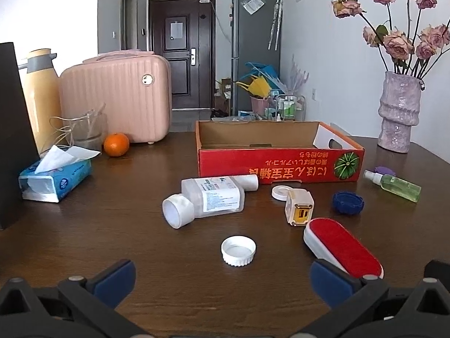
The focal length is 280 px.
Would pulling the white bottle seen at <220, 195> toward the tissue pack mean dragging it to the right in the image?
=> no
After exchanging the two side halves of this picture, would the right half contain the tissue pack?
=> yes
